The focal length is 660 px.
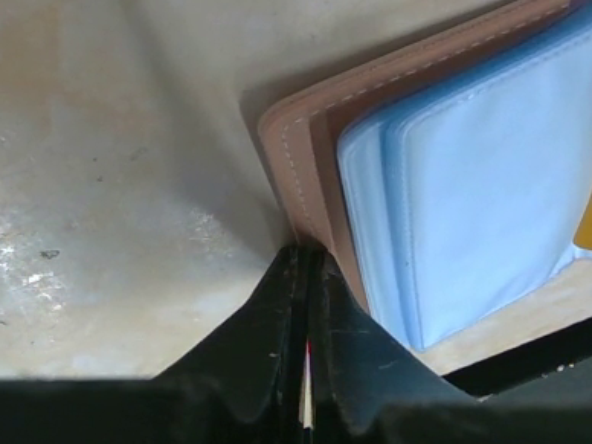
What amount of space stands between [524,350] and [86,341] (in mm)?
179

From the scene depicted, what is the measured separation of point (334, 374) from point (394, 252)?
0.066 meters

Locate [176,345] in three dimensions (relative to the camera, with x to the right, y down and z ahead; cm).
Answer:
(-2.9, 3.0, 16.4)

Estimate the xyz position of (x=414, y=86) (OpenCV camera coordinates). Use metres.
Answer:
(0.021, -0.024, 0.114)

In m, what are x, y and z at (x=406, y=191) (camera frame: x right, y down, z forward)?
(0.021, -0.006, 0.127)

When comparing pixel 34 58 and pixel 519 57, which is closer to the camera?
pixel 34 58

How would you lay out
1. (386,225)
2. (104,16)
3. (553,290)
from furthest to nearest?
(553,290)
(386,225)
(104,16)

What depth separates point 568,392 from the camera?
11.53 inches

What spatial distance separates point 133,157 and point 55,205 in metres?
0.016

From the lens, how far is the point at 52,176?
11.0 cm

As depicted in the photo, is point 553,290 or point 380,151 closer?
point 380,151

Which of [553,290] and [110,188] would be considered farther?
[553,290]

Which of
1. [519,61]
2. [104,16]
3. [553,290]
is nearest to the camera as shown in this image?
[104,16]

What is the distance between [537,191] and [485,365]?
0.129m

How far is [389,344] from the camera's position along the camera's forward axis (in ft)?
0.302

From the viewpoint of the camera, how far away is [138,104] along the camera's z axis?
4.08 inches

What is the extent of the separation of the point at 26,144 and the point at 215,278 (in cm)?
5.6

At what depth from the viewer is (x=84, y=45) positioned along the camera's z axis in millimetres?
93

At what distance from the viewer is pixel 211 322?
0.526ft

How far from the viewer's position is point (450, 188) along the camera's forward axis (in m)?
0.132

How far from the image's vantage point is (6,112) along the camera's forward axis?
9.7 cm

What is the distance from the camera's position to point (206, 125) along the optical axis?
11.2cm
